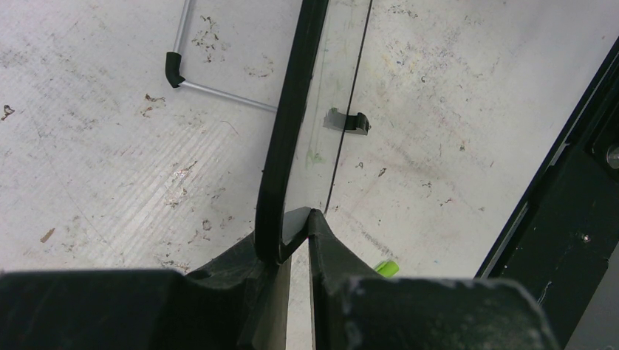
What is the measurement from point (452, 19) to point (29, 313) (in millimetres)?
380

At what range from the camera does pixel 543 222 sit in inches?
14.07

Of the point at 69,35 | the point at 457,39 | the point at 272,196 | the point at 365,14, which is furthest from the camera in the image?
the point at 457,39

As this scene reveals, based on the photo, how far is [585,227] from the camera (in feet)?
1.231

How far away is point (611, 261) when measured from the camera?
1.277 ft

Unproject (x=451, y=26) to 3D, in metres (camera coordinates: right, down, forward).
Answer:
(0.144, -0.150, 0.323)

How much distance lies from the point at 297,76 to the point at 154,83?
0.219 m

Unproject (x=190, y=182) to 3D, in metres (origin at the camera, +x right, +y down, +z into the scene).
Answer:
(-0.096, 0.006, 0.256)

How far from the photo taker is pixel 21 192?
0.225 meters

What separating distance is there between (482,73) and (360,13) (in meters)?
0.147

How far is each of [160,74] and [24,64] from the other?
0.292 ft

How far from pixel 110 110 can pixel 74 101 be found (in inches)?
0.94

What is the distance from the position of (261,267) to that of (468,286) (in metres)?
0.059

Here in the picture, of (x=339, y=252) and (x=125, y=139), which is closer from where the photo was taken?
(x=339, y=252)

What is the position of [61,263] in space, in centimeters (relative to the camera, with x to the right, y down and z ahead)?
(-18.3, 6.6, 23.2)

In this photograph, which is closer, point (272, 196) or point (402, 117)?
point (272, 196)

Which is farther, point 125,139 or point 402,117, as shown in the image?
point 402,117

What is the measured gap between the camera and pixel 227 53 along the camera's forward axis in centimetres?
26.2

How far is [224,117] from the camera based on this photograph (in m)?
0.263

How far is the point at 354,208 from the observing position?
29.6 centimetres

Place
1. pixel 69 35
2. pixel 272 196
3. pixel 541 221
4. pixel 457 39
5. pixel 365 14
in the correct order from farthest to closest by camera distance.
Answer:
pixel 541 221 → pixel 457 39 → pixel 365 14 → pixel 69 35 → pixel 272 196

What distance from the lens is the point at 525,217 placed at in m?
0.355

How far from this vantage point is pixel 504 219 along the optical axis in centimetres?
34.5
